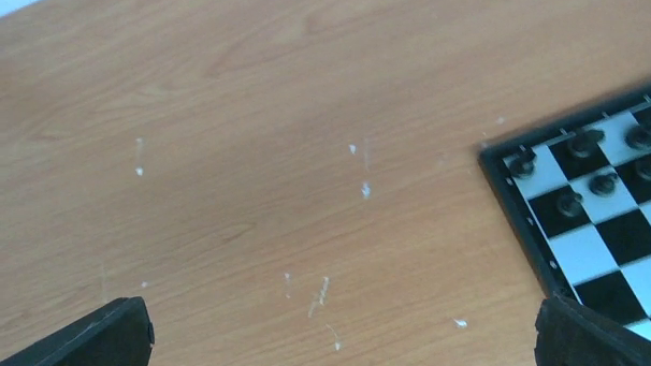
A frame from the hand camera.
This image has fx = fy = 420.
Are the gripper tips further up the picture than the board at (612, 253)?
No.
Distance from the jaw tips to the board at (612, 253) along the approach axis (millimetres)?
Estimated 155mm.
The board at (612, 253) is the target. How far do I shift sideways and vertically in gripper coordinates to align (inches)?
You'd move 7.0in to the right and 3.6in down.
